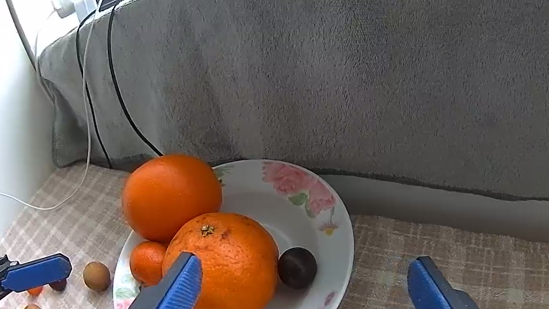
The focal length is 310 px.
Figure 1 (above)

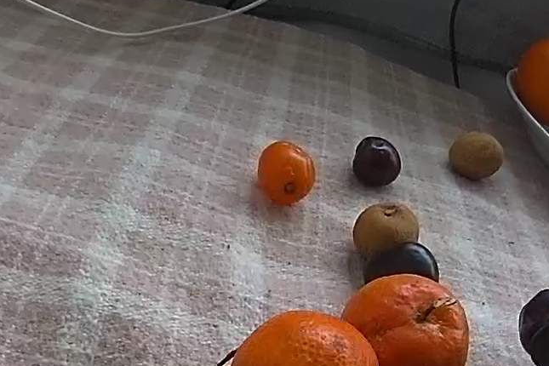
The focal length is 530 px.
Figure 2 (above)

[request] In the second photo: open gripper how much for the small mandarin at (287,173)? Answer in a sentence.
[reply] For the small mandarin at (287,173), the width is 2.4 cm.
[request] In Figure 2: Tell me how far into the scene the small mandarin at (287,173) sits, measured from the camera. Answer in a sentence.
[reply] The distance from the camera to the small mandarin at (287,173) comes out to 20.4 cm.
